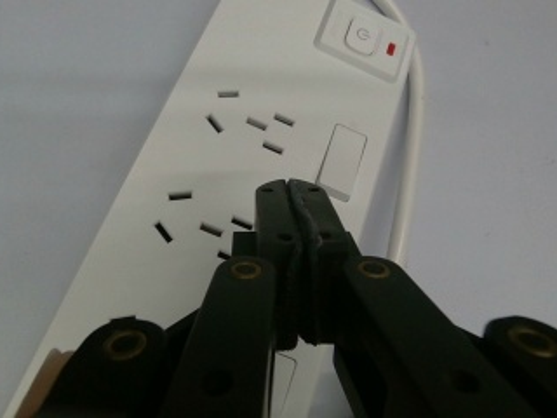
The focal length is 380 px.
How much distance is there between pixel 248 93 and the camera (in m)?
0.145

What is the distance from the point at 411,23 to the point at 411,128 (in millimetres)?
70

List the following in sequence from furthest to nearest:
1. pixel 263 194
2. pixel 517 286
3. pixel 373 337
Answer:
pixel 517 286
pixel 263 194
pixel 373 337

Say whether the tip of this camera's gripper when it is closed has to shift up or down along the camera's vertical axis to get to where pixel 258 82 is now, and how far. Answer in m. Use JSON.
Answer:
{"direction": "up", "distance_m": 0.051}

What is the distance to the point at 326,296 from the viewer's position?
80mm

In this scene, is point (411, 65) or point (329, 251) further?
point (411, 65)

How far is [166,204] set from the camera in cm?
12.7

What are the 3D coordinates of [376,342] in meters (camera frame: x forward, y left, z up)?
(0.062, -0.016, -0.022)

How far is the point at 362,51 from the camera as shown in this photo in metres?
0.159

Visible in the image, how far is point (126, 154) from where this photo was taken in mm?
152

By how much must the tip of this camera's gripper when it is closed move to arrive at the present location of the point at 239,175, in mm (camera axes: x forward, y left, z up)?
(24, 19, 14)

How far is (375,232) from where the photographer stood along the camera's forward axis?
16.9 centimetres

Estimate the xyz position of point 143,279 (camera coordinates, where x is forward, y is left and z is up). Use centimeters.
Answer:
(11.9, 4.3, -2.3)

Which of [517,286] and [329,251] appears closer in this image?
[329,251]

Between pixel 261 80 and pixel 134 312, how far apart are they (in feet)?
0.316

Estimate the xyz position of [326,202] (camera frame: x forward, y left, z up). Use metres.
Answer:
(0.095, -0.012, 0.002)

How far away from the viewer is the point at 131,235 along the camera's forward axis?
0.122m

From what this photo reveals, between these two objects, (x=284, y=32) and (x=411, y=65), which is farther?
(x=411, y=65)

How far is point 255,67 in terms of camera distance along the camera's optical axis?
0.149 meters

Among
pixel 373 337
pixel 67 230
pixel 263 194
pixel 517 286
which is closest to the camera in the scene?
pixel 373 337

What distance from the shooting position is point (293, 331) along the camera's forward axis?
0.270 ft

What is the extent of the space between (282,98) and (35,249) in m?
0.109

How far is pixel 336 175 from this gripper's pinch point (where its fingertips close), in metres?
0.038

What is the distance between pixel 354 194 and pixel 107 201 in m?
0.096

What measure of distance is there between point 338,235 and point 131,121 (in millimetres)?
114

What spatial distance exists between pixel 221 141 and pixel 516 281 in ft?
0.491

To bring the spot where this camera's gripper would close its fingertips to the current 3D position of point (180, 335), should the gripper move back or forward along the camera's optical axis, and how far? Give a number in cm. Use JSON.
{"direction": "back", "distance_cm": 4.4}
